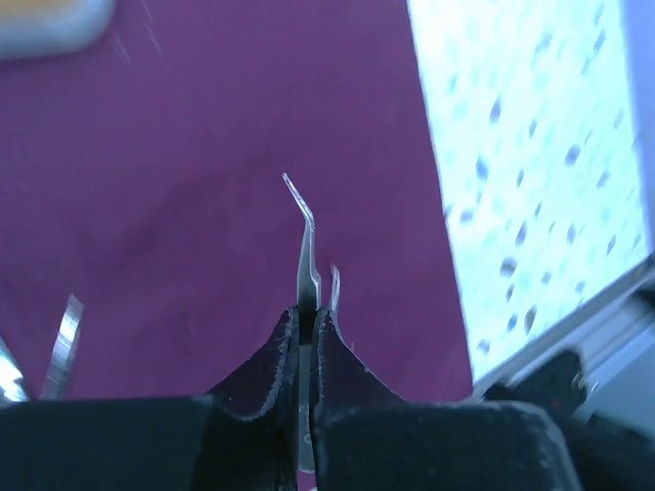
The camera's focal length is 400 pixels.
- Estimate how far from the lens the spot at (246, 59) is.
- 0.26 m.
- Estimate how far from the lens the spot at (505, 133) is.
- 0.36 m.
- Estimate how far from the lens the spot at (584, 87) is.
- 0.40 m.
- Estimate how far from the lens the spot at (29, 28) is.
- 0.20 m.
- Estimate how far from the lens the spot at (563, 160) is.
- 0.40 m.
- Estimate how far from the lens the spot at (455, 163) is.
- 0.34 m.
